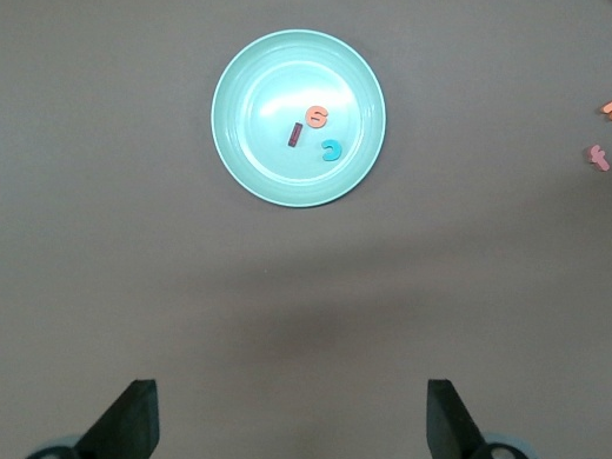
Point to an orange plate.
Not visible.
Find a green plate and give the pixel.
<244, 154>
